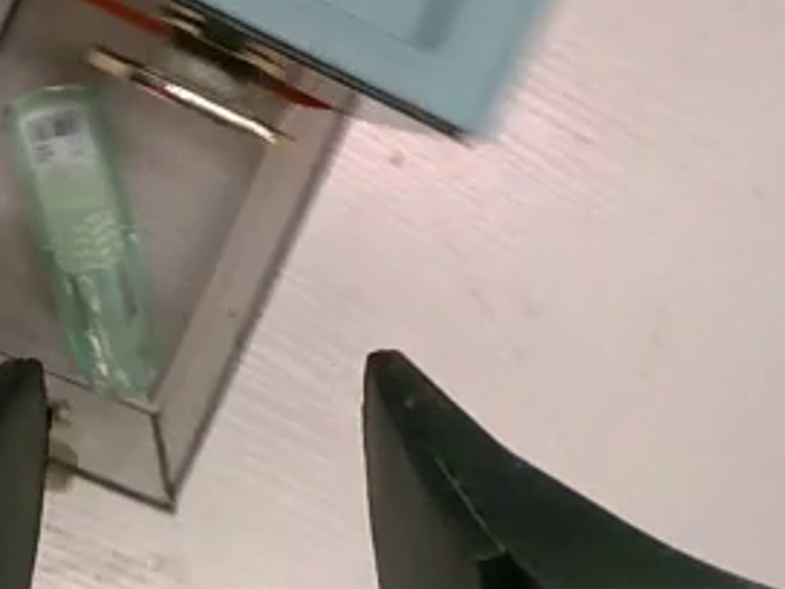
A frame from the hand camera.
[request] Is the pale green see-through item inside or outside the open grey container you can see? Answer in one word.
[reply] Inside
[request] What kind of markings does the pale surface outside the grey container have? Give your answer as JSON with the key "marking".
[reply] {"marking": "faint streaks like wood grain"}
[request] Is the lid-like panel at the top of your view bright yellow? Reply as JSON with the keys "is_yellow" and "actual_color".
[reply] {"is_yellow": false, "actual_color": "light blue"}
[request] Does a 1.1 centimetres opening suffice to grasp the green tube near (82,241) across its width?
[reply] no
